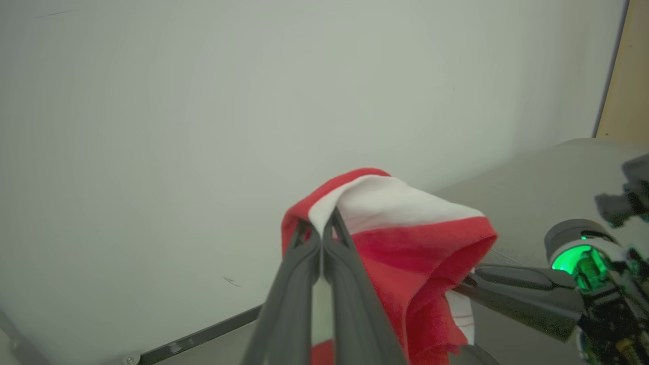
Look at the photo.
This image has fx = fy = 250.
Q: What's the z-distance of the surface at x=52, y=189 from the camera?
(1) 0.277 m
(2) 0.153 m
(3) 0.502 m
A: 3
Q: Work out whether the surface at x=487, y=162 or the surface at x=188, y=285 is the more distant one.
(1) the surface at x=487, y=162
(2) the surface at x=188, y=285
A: 1
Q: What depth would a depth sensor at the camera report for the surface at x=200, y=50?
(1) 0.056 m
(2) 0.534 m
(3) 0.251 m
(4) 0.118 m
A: 2
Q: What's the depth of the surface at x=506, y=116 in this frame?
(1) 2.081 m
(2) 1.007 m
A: 2
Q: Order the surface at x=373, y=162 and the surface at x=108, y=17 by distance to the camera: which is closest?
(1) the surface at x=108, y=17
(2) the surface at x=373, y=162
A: 1
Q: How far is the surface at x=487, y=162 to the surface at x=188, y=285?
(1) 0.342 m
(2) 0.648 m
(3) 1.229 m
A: 3
